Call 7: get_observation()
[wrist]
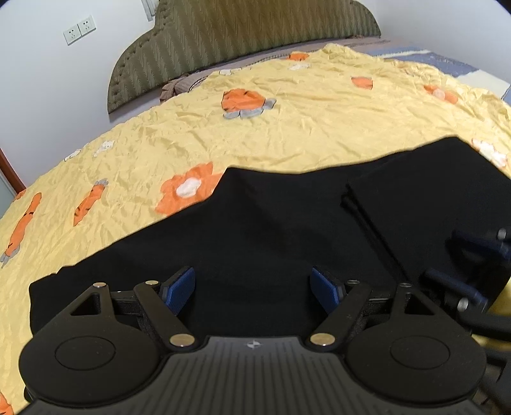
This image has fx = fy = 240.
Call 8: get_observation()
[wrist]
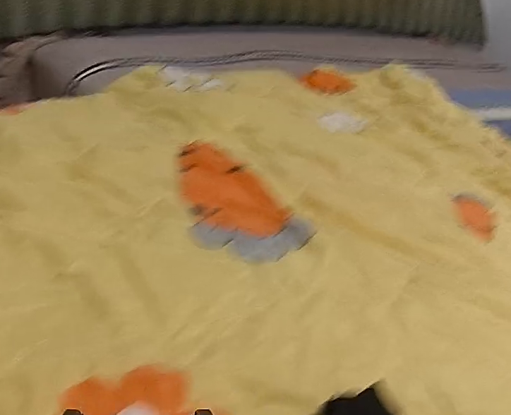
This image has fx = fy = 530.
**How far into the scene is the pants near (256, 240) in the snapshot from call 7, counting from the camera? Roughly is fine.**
0.19 m

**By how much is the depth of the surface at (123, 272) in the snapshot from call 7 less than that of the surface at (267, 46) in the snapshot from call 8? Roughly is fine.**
1.05 m

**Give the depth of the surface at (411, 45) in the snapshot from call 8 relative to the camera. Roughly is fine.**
1.63 m

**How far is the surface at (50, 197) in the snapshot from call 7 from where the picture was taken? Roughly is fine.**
0.39 m

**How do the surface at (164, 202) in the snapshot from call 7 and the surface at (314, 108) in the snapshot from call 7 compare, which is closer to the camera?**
the surface at (164, 202) in the snapshot from call 7

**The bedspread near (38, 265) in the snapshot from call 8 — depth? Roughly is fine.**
0.36 m

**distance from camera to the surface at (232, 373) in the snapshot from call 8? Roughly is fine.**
0.30 m

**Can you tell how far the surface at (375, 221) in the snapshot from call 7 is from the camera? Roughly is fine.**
0.18 m

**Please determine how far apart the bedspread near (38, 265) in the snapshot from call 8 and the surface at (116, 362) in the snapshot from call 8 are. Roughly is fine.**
0.11 m

